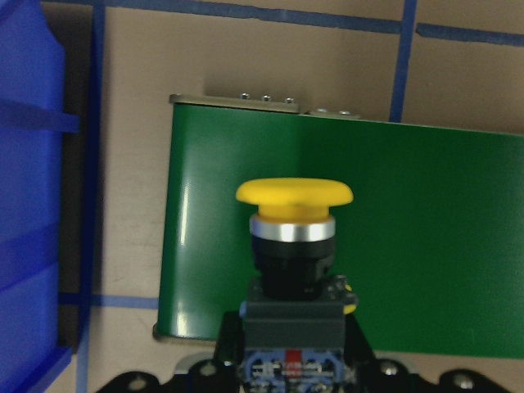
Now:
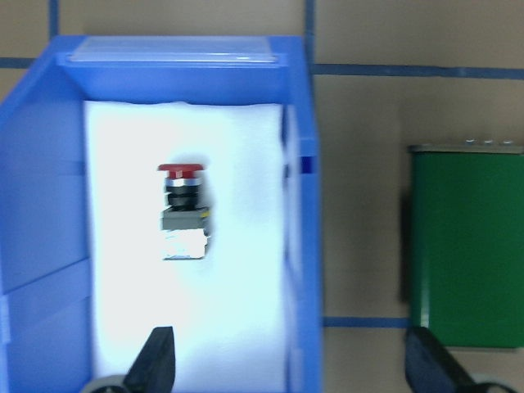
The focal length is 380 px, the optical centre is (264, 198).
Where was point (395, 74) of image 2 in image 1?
[200, 10]
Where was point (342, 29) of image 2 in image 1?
out of view
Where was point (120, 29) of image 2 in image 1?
out of view
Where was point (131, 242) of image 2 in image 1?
out of view
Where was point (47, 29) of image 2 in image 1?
out of view
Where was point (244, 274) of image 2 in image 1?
out of view
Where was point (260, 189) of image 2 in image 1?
out of view
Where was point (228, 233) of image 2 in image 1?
out of view
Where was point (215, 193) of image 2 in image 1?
out of view
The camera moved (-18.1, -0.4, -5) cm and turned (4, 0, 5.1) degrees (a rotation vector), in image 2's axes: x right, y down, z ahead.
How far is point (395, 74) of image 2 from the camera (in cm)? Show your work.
In image 1: (200, 10)
Lens distortion: small
Without the rotation = (200, 10) rotated by (-4, 0, -5.1) degrees = (187, 48)
Disparity in x = 187 - 395 = -208 px
Pixels from centre = 187 - 264 = -77 px
Depth = (focal length · move right - pixels from centre · move ahead) / disparity = (380 · (-18.1) - (-77) · (-5)) / (-208) = (-6878 - 385) / (-208) = -7263 / (-208) = 34.9 cm
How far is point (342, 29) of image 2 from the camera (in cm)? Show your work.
In image 1: out of view, so can't triangulate
Estimated depth ≈ 34.8 cm
